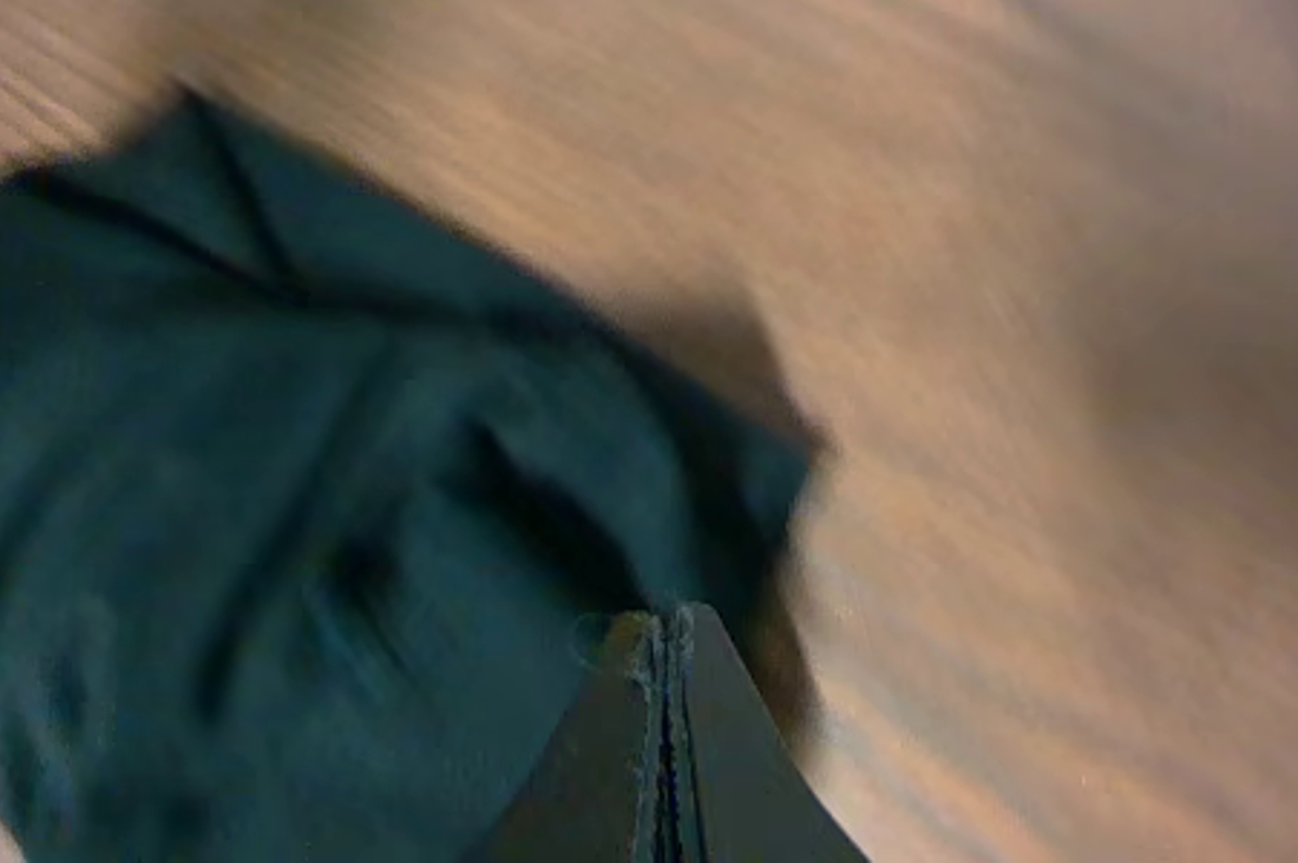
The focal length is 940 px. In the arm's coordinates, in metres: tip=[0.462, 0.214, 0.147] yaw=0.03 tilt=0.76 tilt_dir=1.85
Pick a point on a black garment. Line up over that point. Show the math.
Black garment: at (263, 476)
Going straight down, the gripper lands at: (798, 656)
Gap right in the image: about -0.145 m
Gap up in the image: about 0.046 m
Image right, in the arm's axes = (cos(yaw), sin(yaw)) = (cos(0.03), sin(0.03)) = (1.000, 0.030)
Image up, in the arm's axes = (-sin(yaw), cos(yaw)) = (-0.030, 1.000)
Move = gap right * image right + gap up * image up = -0.145 * (1.000, 0.030) + 0.046 * (-0.030, 1.000) = (-0.146, 0.042) m
New position = tip + move = (0.462, 0.214) + (-0.146, 0.042) = (0.316, 0.256) m
Length of the move = sqrt((-0.146)^2 + 0.042^2) = 0.152 m
Lined up to begin with (within 0.02 m)? 0.152 >= 0.02, so no
